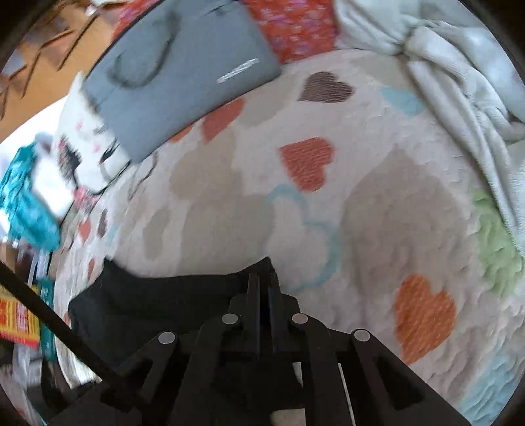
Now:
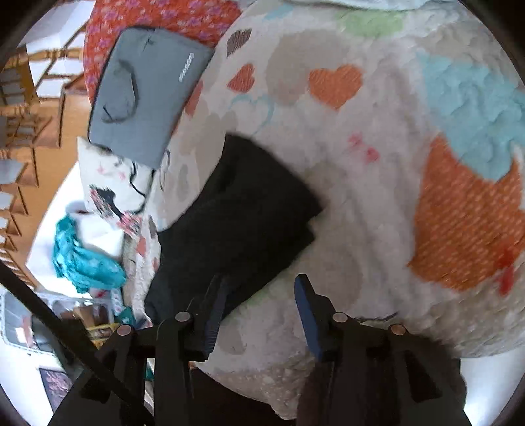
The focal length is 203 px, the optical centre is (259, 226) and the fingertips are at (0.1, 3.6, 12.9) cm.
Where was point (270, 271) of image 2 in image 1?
out of view
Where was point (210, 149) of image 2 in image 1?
[211, 232]
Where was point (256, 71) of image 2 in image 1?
[335, 167]
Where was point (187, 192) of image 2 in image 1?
[157, 254]
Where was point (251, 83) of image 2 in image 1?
[319, 183]
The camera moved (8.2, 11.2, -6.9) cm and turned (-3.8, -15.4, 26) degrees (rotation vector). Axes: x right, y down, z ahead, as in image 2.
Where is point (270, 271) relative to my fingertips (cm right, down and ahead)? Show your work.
Same point in image 1: out of view, so can't triangulate
Depth ≈ 16.7 cm
Right of the camera = (x − centre x) × depth / focal length = (270 − 259) × 16.7 / 203 = 0.9 cm
Down from the camera = (y − centre y) × depth / focal length = (271 − 226) × 16.7 / 203 = 3.7 cm
Offset = (right, down, depth) − fingertips = (0.9, 3.7, 16.7) − (0.1, 3.6, 12.9) = (0.8, 0.1, 3.8) cm
Between the fingers? no
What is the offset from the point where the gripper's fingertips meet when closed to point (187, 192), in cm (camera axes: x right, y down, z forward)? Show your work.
Same point in image 1: (157, 254)
Lens distortion: too large to triangulate
Depth ≈ 32.6 cm
Right of the camera ≈ -12.3 cm
Down from the camera ≈ -5.7 cm
Offset = (right, down, depth) − fingertips = (-12.3, -5.7, 32.6) − (0.1, 3.6, 12.9) = (-12.4, -9.3, 19.7) cm
Between the fingers? no
